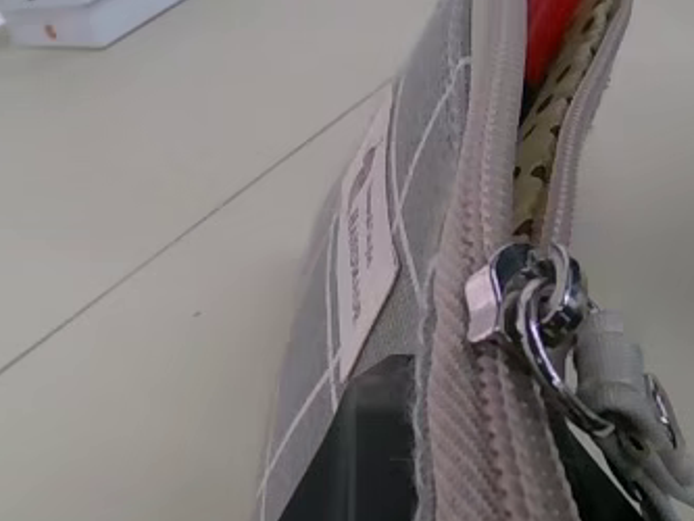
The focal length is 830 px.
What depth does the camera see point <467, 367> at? It's 71 millimetres away.
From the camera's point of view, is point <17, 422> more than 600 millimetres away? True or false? false
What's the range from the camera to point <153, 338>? 258 millimetres, roughly.
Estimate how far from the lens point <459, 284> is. Estimated at 79 millimetres.
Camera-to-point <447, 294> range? That's 78 millimetres.
